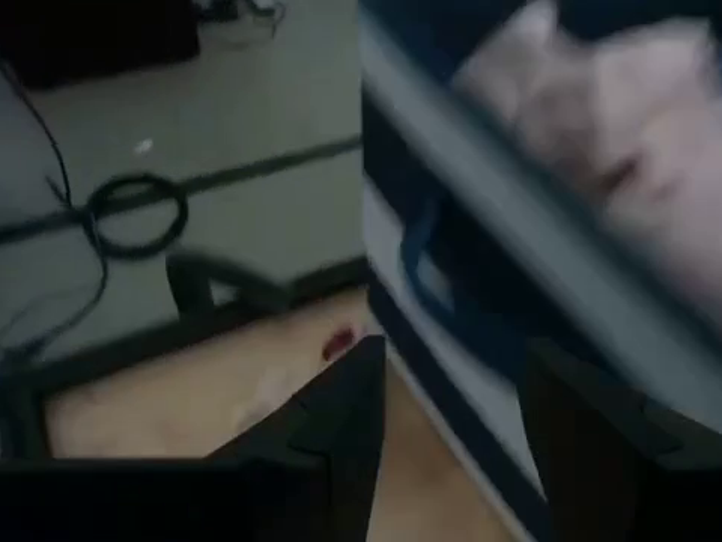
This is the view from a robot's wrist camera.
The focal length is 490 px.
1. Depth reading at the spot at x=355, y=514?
7.5 cm
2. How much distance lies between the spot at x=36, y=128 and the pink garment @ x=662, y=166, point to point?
190.2 cm
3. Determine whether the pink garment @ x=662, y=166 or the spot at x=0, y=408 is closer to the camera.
The pink garment @ x=662, y=166
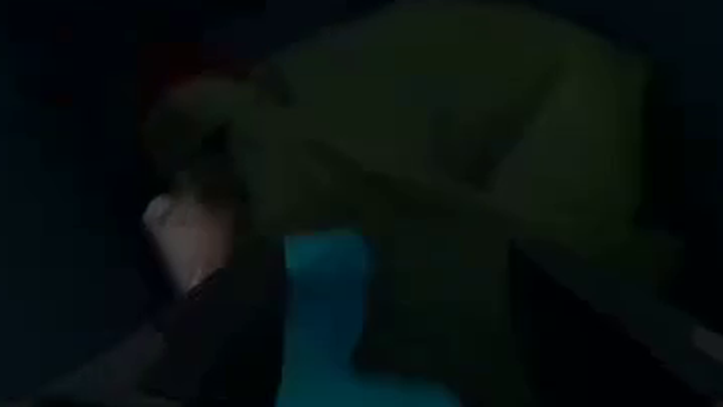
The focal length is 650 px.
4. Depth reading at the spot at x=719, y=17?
25.7 cm
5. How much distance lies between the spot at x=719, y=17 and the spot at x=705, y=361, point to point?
23.6 cm
